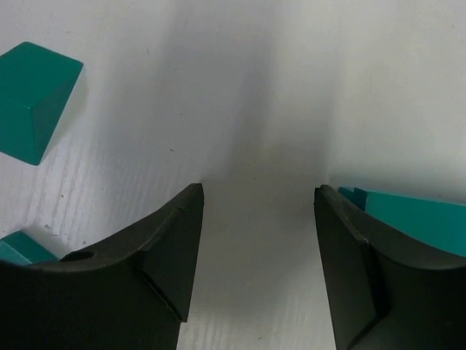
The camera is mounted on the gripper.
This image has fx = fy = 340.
Prompt: How far in front of the end effector tip, along its axis, is the chunky block at (x=23, y=100)?
Response: 13 mm

Prompt: Quick one: fingertip distance to the teal bar at (x=440, y=225)?
Response: 73 mm

Prompt: With respect to the gripper, is the chunky block at (x=23, y=100) located on the left or on the right?
Response: Left

